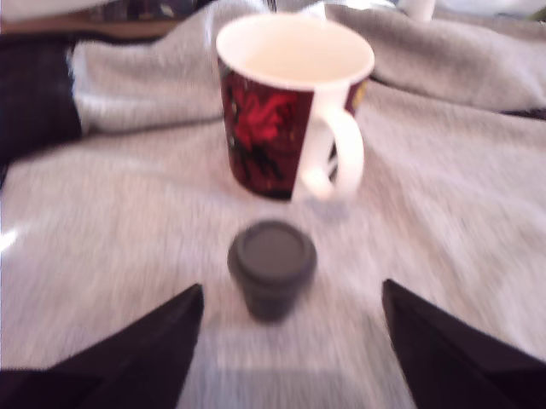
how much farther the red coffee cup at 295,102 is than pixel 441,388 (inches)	2.5
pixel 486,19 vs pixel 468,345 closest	pixel 468,345
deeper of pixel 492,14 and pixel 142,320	pixel 492,14
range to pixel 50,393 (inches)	2.4
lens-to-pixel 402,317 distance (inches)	4.4
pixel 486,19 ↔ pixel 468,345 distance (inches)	11.5
